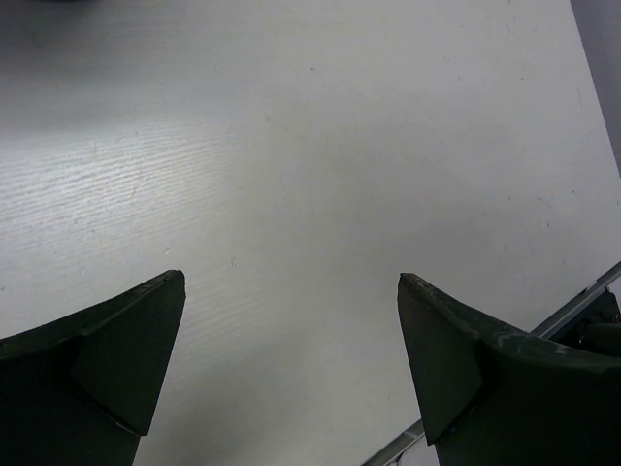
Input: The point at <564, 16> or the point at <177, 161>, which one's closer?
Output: The point at <177, 161>.
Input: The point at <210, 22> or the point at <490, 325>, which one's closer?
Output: The point at <490, 325>.
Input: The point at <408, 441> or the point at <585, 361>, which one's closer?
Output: The point at <585, 361>.
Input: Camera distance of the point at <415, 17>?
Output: About 414 mm.
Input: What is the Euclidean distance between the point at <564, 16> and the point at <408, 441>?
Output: About 637 mm.
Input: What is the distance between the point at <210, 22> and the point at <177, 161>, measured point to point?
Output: About 119 mm.
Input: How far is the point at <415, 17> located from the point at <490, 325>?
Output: About 423 mm.
